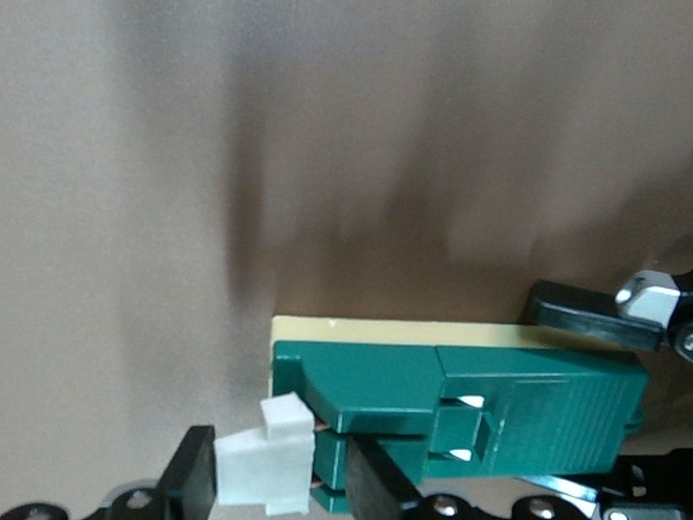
Give me the depth of the surface at (90, 247). In cm, please. Answer: About 16.5 centimeters
how far is the surface at (157, 104) from the surface at (275, 72) in real life
In cm, please. Answer: About 3.4 centimeters
What's the depth to the surface at (284, 473), in cm? Answer: About 14.5 centimeters
How far apart are the surface at (284, 473) and the surface at (90, 247) in real space, point to point, in cm? Answer: About 9.0 centimeters
Estimate depth: the surface at (157, 104). In cm, please. Answer: About 15.2 centimeters
Estimate the camera's range to the surface at (79, 363). In cm, please. Answer: About 18.1 centimeters
For this image, determine the depth of the surface at (275, 72). In cm, please. Answer: About 15.1 centimeters
